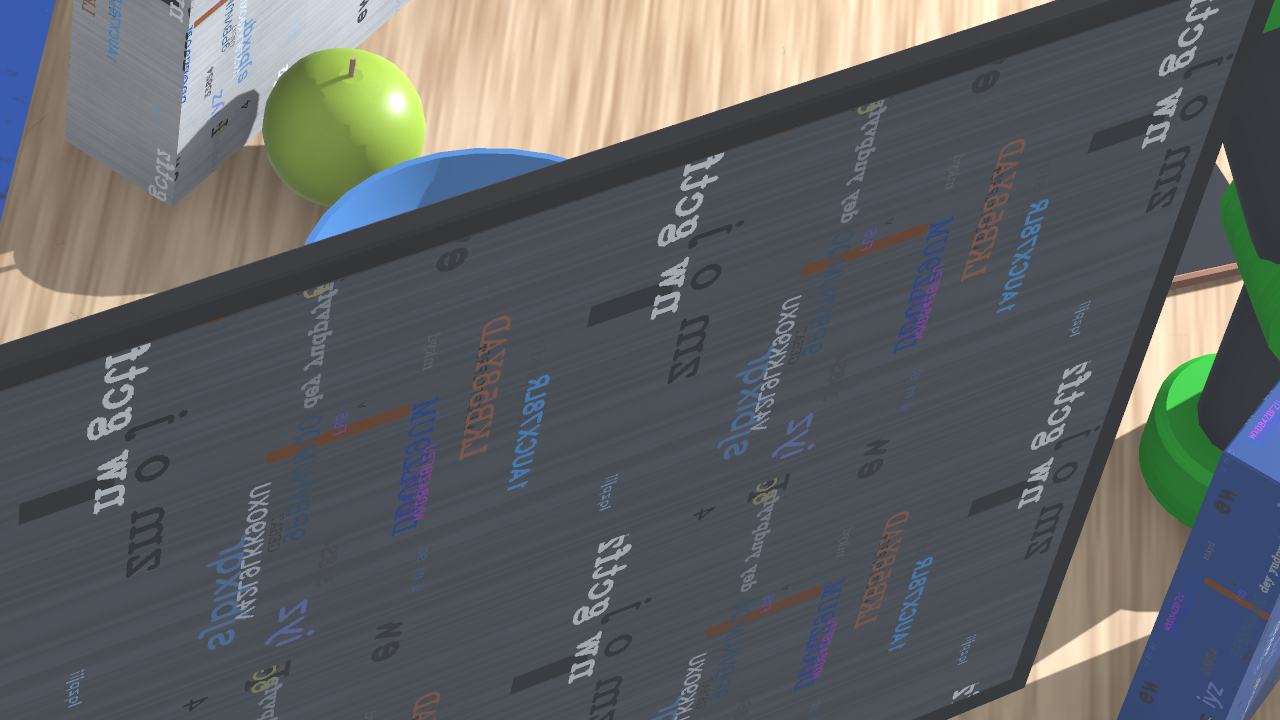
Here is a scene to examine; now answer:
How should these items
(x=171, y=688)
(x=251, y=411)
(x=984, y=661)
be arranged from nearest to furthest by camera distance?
1. (x=251, y=411)
2. (x=171, y=688)
3. (x=984, y=661)

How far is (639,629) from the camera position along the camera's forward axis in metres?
1.335

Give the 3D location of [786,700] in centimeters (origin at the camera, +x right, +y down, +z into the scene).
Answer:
(5.0, 11.6, 142.6)

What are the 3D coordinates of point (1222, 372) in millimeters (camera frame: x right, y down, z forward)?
(232, 5, 1666)

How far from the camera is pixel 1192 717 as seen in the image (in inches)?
62.19

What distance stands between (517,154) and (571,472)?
479 mm

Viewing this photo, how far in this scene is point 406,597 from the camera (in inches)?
49.05

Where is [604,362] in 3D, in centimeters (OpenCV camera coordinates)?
(-1.0, 0.1, 120.9)

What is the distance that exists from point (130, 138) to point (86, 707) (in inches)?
22.05

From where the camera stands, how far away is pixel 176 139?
170.3 centimetres

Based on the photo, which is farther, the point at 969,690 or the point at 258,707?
the point at 969,690

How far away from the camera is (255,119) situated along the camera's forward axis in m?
1.758

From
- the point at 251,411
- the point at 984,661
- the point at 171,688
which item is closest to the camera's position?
the point at 251,411

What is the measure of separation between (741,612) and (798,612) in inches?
1.12

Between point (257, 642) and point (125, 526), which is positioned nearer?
point (125, 526)

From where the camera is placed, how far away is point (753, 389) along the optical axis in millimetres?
1264

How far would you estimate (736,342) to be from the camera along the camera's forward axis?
123.9 cm

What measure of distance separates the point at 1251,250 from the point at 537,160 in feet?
0.971

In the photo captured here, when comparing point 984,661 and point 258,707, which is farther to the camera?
point 984,661

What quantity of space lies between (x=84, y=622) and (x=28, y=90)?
62.33 inches

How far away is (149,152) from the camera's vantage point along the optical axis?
5.641 ft

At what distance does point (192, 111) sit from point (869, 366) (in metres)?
0.492

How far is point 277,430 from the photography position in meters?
1.146
